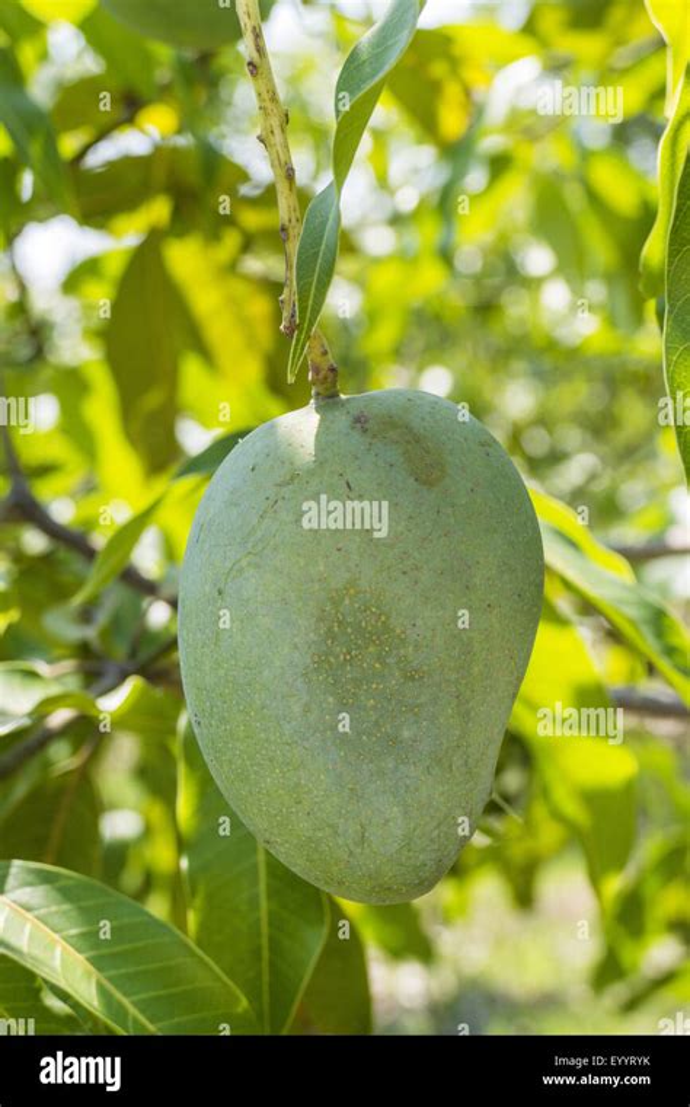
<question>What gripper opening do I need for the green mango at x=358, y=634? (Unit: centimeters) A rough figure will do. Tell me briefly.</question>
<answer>About 8 cm across.</answer>
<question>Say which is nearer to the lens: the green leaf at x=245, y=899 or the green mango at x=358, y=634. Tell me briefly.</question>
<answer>Should be the green mango.</answer>
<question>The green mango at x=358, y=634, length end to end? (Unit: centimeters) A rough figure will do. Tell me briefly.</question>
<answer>Around 11 cm, longest side.</answer>
